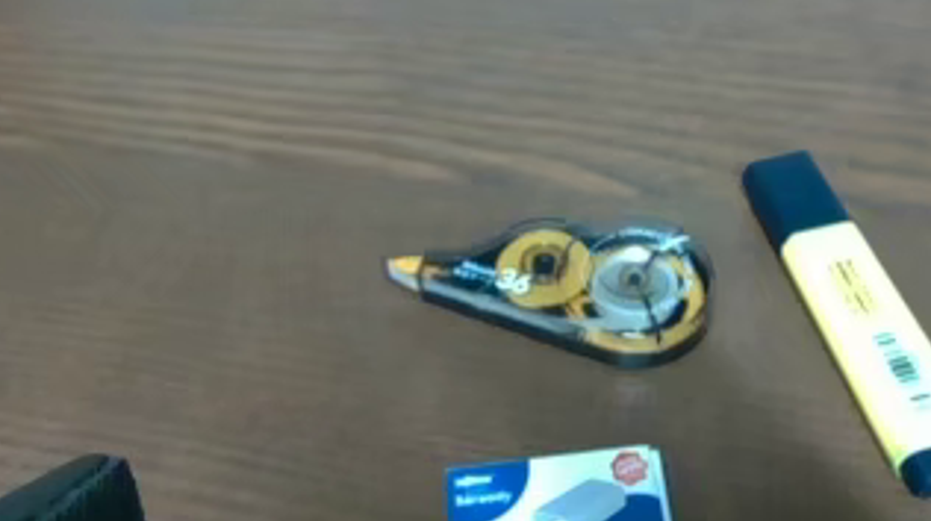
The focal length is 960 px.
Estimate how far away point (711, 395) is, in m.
0.27
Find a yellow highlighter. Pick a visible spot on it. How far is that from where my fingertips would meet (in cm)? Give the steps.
Where the fingertips would meet: at (565, 514), depth ≈ 9.5 cm
Yellow highlighter: at (908, 395), depth ≈ 24.6 cm
Ahead = object depth − fingertip depth = 24.6 − 9.5 = 15.1 cm
Right of the fingertips ≈ 8.7 cm
Down from the fingertips ≈ 2.3 cm
Total distance = √(ahead² + right² + down²) = √(15.1² + 8.7² + 2.3²) = 17.6 cm
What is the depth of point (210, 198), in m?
0.33
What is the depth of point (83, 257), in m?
0.31
